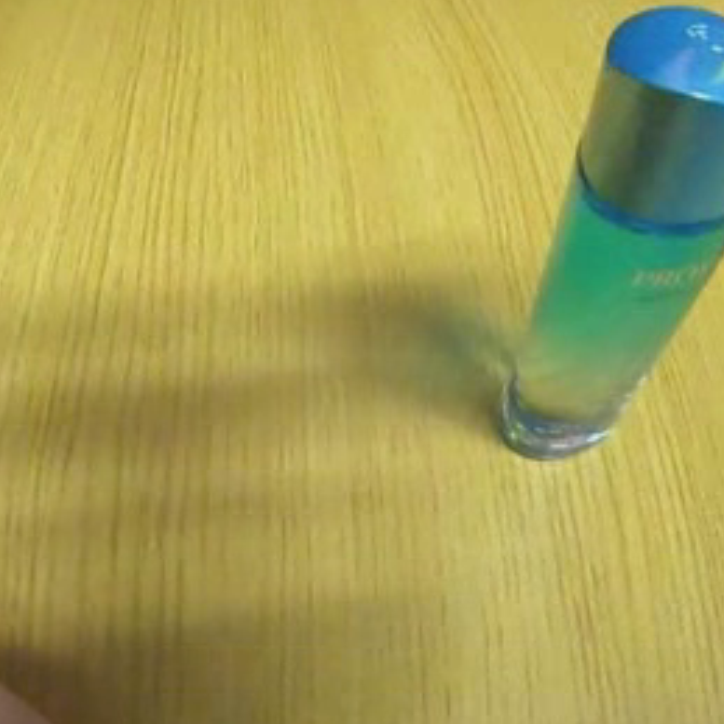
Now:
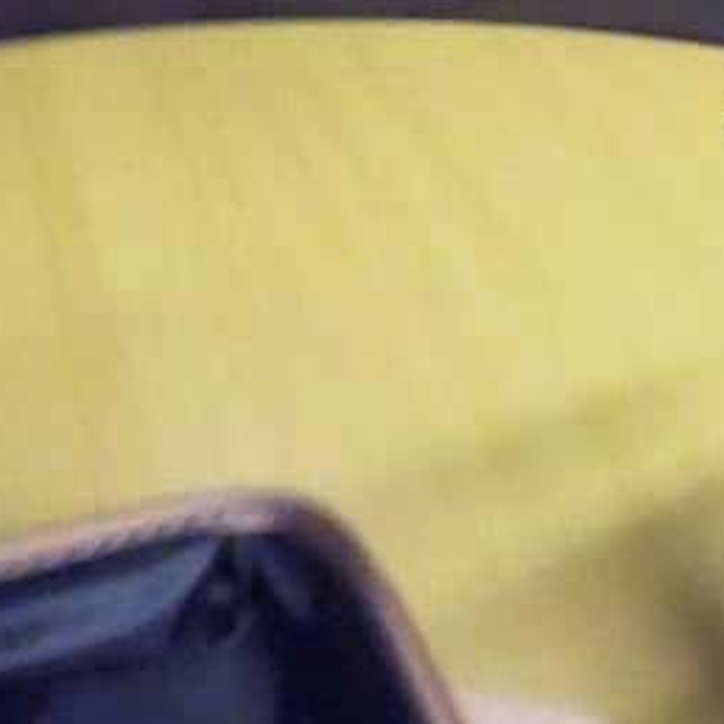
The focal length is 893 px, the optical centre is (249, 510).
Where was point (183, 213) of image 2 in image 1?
[70, 105]
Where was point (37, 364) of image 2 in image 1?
out of view
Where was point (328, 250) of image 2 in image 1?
[223, 144]
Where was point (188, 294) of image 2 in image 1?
[23, 192]
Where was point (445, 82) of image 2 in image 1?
out of view
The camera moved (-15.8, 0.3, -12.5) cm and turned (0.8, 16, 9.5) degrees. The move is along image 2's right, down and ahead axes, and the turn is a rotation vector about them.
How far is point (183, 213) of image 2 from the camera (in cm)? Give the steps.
In image 1: (70, 105)
Lens distortion: too large to triangulate
Depth ~ 41.9 cm
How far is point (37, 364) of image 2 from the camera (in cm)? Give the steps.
In image 1: out of view, so can't triangulate
Depth ~ 36.9 cm
